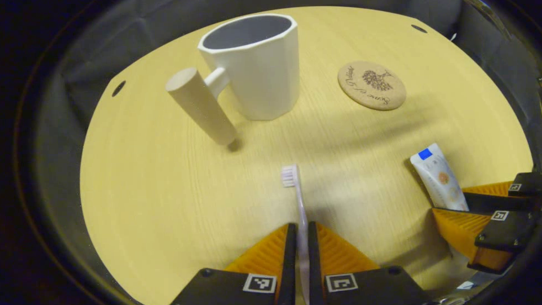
Input: Of the two, the white cup seen at (x=258, y=69) and the pale pink toothbrush seen at (x=302, y=215), which is closest to the camera?
Output: The white cup
Input: Relative to the point at (x=422, y=256), how far back does the coaster seen at (x=372, y=84) sit? Use centimeters.
Output: Approximately 8.2 centimetres
Input: Along the viewing direction, how far away is the point at (x=254, y=220)? Use centimeters.
Output: Approximately 15.4 centimetres
Input: Checking: how far is the point at (x=312, y=222) from my camera right now? Use centimeters.
Output: Approximately 13.6 centimetres
Input: am i right that the point at (x=382, y=247) is further from camera than the point at (x=202, y=75)
Answer yes or no.
Output: No
Input: How far is the white cup seen at (x=258, y=69) away from the point at (x=298, y=73)? Use centimeters.
Output: Approximately 5.2 centimetres
